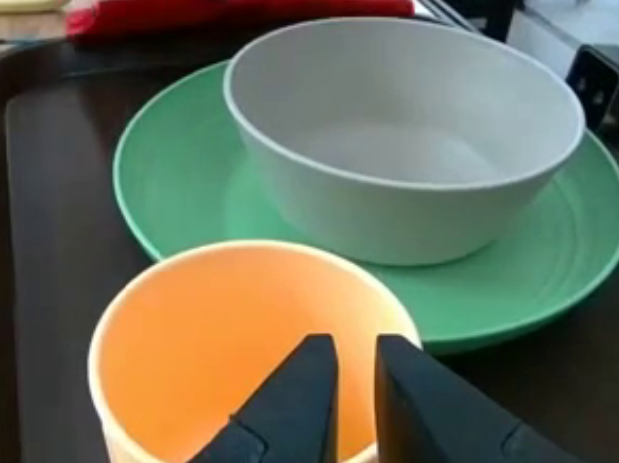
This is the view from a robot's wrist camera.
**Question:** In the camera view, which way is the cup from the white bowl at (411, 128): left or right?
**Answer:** Left

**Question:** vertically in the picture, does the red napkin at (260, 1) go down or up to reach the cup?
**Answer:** Down

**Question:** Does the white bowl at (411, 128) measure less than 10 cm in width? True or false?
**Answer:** False

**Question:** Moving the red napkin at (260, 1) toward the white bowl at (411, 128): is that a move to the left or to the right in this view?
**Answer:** Right

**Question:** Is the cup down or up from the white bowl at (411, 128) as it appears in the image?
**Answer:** Down

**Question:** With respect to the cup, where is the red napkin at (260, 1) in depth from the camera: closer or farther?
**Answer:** Farther

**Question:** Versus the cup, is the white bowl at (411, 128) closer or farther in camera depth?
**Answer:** Farther

